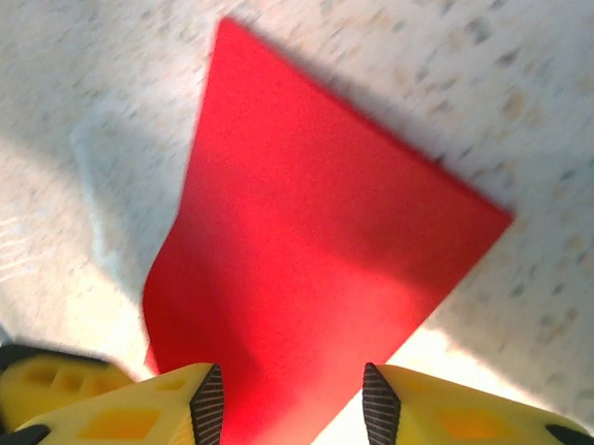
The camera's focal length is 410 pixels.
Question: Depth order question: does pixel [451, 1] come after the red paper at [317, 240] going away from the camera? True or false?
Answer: false

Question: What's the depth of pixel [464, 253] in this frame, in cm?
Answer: about 9.0 cm

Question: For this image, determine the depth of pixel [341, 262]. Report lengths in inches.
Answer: about 4.5 in

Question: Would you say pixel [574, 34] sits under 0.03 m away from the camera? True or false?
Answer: false

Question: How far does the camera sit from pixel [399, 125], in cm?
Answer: about 9.2 cm

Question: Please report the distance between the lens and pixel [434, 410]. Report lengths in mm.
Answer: about 68 mm

